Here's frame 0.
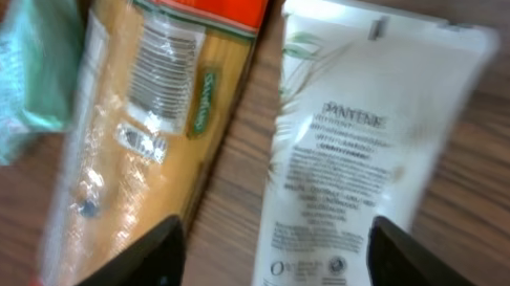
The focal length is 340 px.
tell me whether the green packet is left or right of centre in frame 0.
left

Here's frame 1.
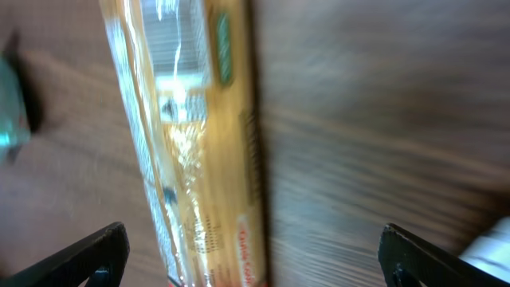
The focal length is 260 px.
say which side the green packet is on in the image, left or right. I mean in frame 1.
left

